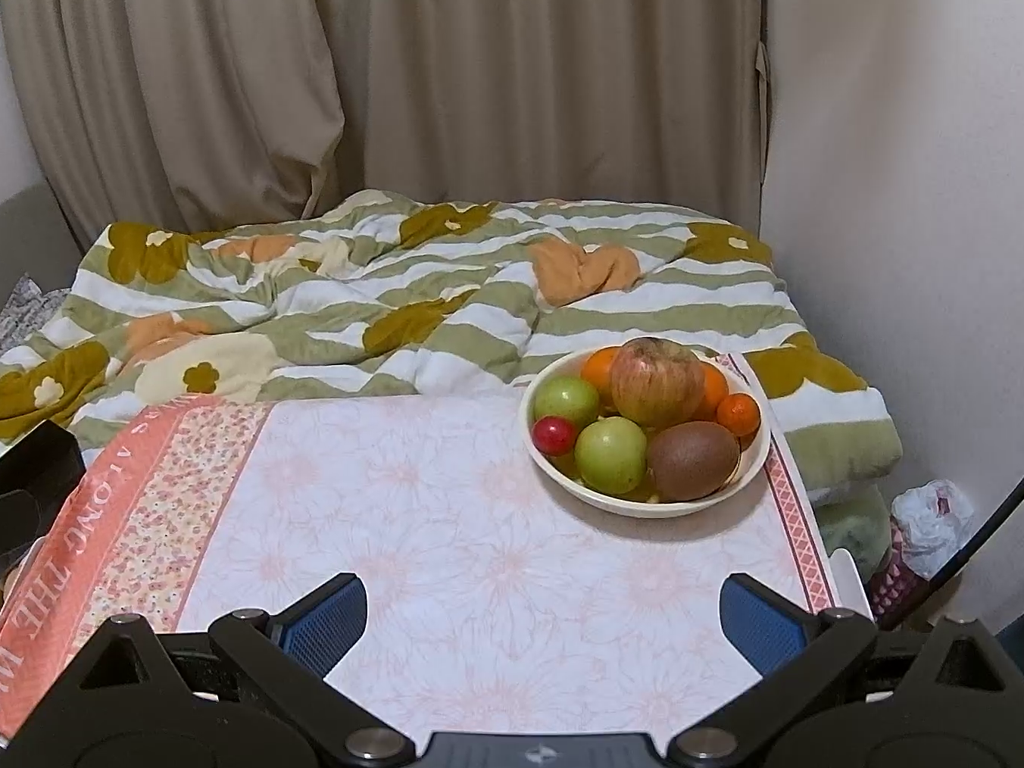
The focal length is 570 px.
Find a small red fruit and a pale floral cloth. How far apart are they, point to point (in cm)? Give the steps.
Small red fruit: pixel (554, 435), depth ≈ 40.9 cm
Pale floral cloth: pixel (418, 541), depth ≈ 39.9 cm
Gap in the image plane ≈ 12.5 cm
Depth gap = 40.9 - 39.9 = 1.0 cm
Straight-line distance = √(gap in the image plane² + depth gap²) = √(12.5² + 1.0²) = 12.5 cm
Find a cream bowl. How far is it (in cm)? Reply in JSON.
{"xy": [747, 472], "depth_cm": 39.1}
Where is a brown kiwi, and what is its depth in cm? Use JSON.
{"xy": [692, 461], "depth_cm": 36.6}
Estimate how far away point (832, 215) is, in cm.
99.4
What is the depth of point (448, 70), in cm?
121.9
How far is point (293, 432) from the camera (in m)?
0.491
